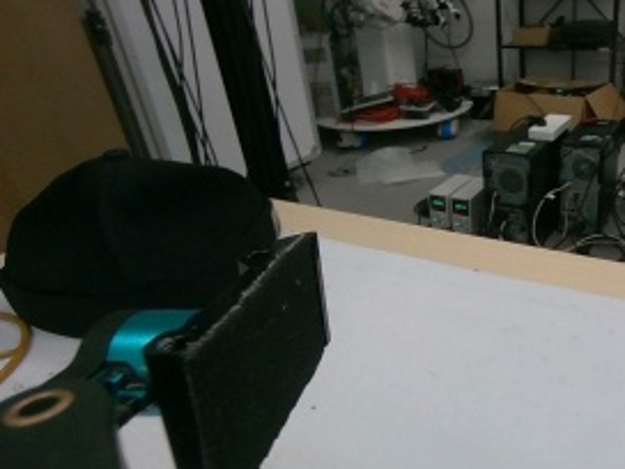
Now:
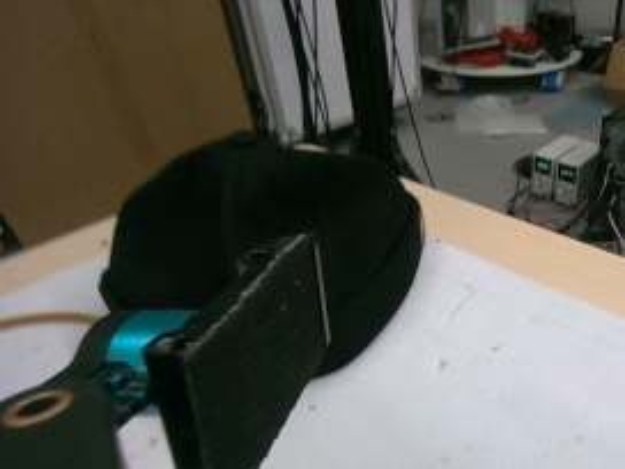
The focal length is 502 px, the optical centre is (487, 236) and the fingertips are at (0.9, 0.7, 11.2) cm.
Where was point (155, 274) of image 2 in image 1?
[49, 262]
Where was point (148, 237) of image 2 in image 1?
[41, 240]
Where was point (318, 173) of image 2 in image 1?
[181, 179]
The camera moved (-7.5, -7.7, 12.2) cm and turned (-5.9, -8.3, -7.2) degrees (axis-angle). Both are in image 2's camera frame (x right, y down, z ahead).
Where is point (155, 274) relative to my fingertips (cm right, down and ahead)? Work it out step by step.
In image 1: (49, 262)
Lens distortion: small
Corrected for the turn = (49, 262) rotated by (5.9, 8.3, 7.2) degrees = (165, 165)
Shift in y = 165 − 274 = -109 px
Pixels from centre = 165 − 236 = -71 px
Depth = (focal length × move down − pixels from centre × move ahead) ÷ shift = (502 × (-7.7) − (-71) × 12.2) ÷ (-109) = (-3865.4 − (-866.2)) ÷ (-109) = -2999.2 ÷ (-109) = 27.5 cm
Right of the camera ≈ -18.4 cm
Down from the camera ≈ 2.1 cm
From the fingertips = (right, down, depth) − fingertips = (-18.4, 2.1, 27.5) − (0.9, 0.7, 11.2) = (-19.3, 1.4, 16.3) cm
Between the fingers? no
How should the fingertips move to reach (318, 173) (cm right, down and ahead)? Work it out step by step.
In image 1: (181, 179)
Lens distortion: small
Corrected for the turn = (181, 179) rotated by (5.9, 8.3, 7.2) degrees = (280, 100)
Shift in y = 100 − 173 = -73 px
Pixels from centre = 100 − 236 = -136 px
Depth = (focal length × move down − pixels from centre × move ahead) ÷ shift = (502 × (-7.7) − (-136) × 12.2) ÷ (-73) = (-3865.4 − (-1659.2)) ÷ (-73) = -2206.2 ÷ (-73) = 30.2 cm
Right of the camera = (x − centre x) × depth ÷ focal length = (318 − 487) × 30.2 ÷ 502 = -10.2 cm
Down from the camera = (y − centre y) × depth ÷ focal length = (173 − 236) × 30.2 ÷ 502 = -3.8 cm
From the fingertips = (right, down, depth) − fingertips = (-10.2, -3.8, 30.2) − (0.9, 0.7, 11.2) = (-11.1, -4.5, 19.0) cm
Between the fingers? no
